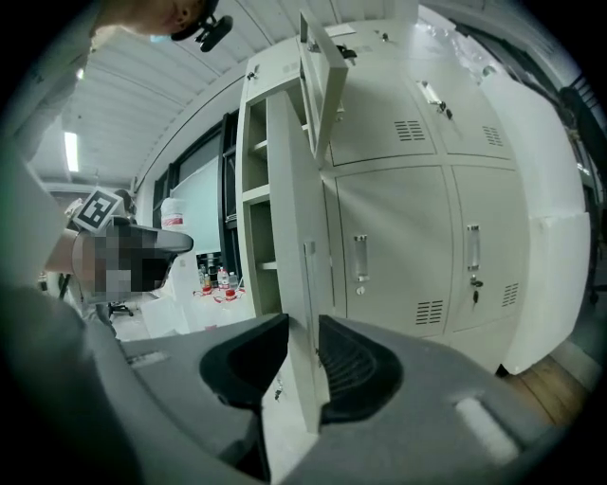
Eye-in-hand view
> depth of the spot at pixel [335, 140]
About 32 cm
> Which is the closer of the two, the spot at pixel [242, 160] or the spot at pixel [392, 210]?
The spot at pixel [392, 210]
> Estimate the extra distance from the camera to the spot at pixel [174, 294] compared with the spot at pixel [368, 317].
About 63 cm
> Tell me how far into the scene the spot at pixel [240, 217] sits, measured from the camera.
About 44 cm
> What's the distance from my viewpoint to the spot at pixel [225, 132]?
About 142 cm
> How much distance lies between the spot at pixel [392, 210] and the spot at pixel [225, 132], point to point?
About 214 cm
